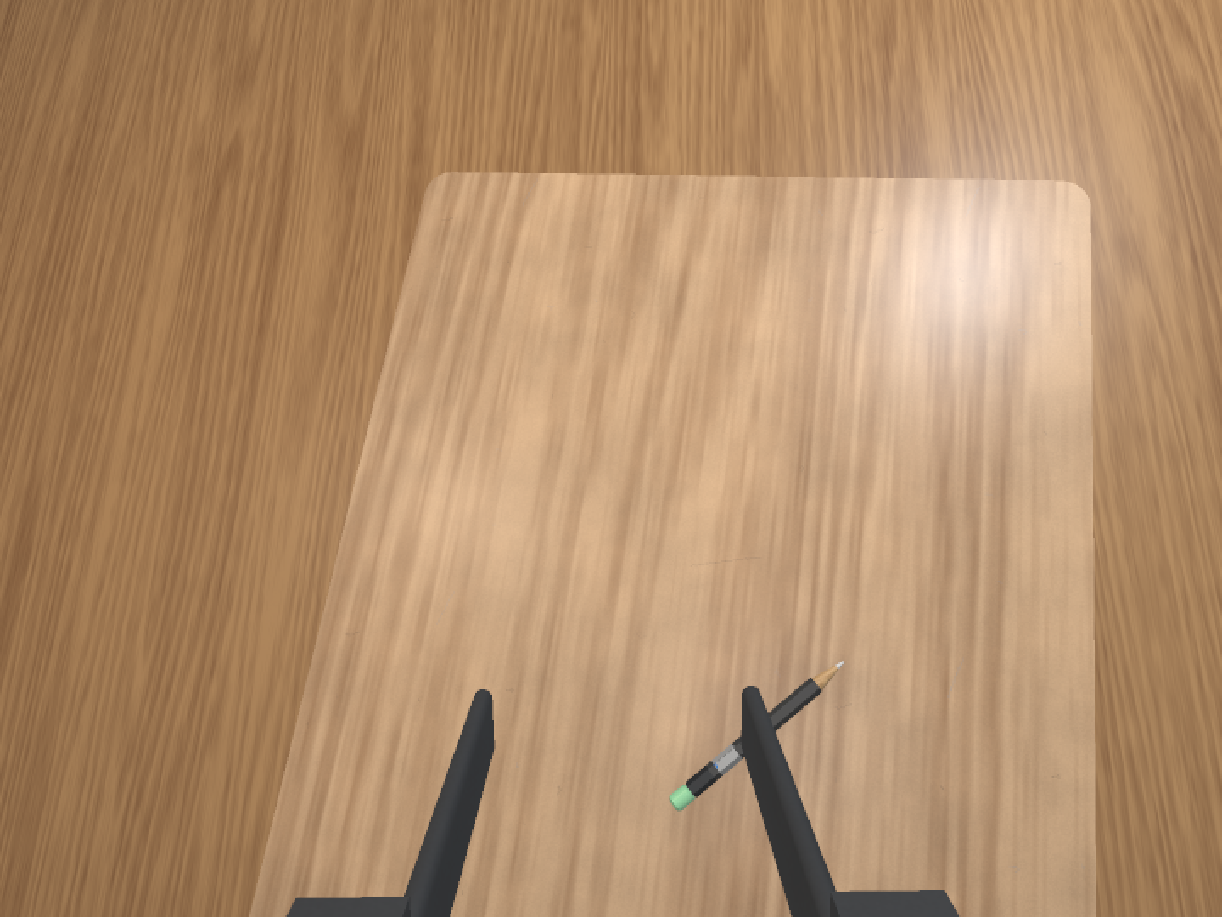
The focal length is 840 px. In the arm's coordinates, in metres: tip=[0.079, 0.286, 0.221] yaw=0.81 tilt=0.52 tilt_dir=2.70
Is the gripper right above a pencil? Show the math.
Pencil: pixel (734, 749)
Spot straight below the gripper: (703, 723)
Gap right in the image ≈ 0.012 m
Gap up in the image ≈ -0.010 m
Image right, in the arm's axes = (cos(yaw), sin(yaw)) = (cos(0.81), sin(0.81)) = (0.689, 0.724)
Image up, in the arm's axes = (-sin(yaw), cos(yaw)) = (-0.724, 0.689)
Move = gap right * image right + gap up * image up = 0.012 * (0.689, 0.724) + (-0.010) * (-0.724, 0.689) = (0.016, 0.002) m
Target = tip + move = (0.079, 0.286) + (0.016, 0.002) = (0.095, 0.288) m
Length of the move = sqrt(0.016^2 + 0.002^2) = 0.016 m
Lined up (within 0.02 m)? 0.016 < 0.02, so yes
